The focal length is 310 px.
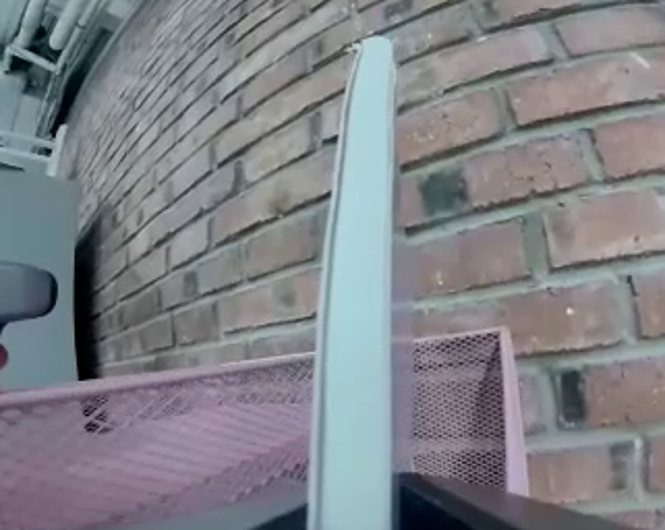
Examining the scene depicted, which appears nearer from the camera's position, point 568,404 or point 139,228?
point 568,404

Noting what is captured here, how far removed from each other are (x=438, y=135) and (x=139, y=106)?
0.799m

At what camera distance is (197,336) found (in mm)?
428

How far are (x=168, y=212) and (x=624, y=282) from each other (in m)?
0.603

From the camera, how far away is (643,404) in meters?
0.135

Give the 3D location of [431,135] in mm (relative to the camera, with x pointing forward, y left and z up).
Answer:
(262, -84, 116)

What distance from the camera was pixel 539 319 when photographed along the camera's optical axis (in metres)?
0.190

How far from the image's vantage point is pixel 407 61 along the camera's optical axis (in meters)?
0.290

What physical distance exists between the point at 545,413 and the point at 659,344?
96 millimetres

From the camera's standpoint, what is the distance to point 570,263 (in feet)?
0.603

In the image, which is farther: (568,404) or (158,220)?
(158,220)

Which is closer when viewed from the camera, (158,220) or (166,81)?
(158,220)

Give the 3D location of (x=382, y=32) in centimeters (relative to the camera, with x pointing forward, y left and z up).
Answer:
(31.5, -4.6, 26.1)

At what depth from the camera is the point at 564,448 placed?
161 millimetres

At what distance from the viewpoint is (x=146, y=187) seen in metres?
0.602

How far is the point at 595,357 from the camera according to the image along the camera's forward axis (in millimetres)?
162

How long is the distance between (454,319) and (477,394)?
0.061 m
